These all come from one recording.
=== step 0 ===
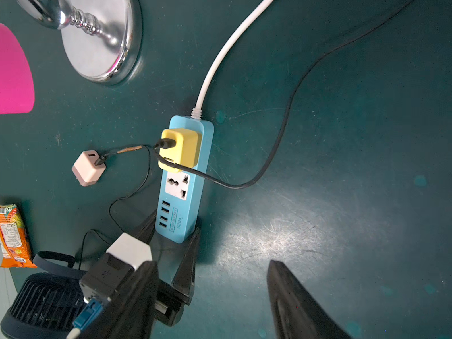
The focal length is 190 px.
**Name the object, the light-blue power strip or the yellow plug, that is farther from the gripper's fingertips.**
light-blue power strip

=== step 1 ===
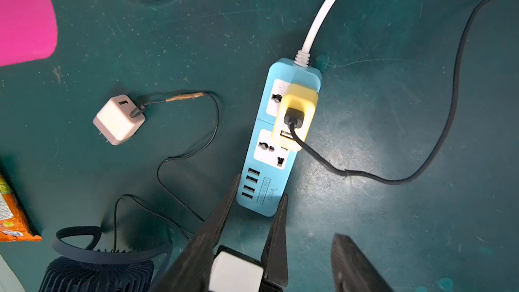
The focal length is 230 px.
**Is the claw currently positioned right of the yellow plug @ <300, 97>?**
No

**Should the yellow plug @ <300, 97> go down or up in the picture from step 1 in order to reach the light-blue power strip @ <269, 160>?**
down

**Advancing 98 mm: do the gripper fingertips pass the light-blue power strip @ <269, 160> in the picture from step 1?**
No

